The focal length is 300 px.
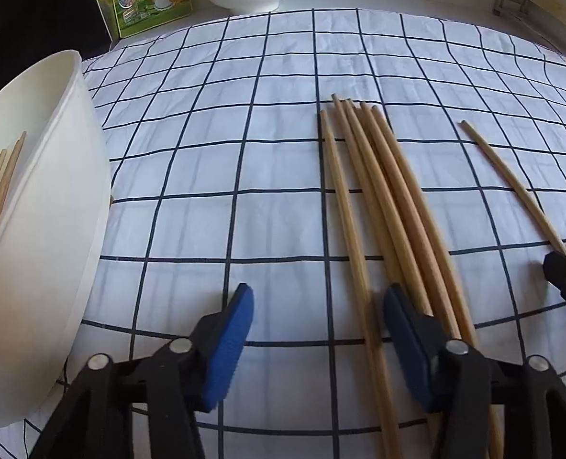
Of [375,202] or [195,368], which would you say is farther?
[375,202]

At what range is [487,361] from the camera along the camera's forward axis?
0.061 m

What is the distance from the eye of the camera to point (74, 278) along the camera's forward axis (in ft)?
0.363

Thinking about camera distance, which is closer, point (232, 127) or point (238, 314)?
point (238, 314)

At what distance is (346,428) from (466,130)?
193 millimetres

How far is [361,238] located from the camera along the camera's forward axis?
133 mm

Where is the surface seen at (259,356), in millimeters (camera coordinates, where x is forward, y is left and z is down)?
(113, 11, 52)

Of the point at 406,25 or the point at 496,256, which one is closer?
the point at 496,256

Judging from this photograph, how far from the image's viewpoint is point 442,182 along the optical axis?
146 mm

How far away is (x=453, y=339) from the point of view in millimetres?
73

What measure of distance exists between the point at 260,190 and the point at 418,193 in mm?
83

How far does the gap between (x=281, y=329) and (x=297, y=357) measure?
14 mm

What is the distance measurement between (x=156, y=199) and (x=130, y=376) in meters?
0.112

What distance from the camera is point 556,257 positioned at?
0.102 meters

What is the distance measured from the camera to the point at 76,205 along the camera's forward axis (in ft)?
0.361

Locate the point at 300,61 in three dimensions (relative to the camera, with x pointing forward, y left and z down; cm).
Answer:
(21.9, -1.1, -14.1)

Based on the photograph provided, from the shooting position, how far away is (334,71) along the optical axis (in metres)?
0.208

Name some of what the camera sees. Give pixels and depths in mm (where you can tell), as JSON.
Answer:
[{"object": "white container", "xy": [27, 231]}, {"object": "checked cloth", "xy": [233, 145], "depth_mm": 174}]
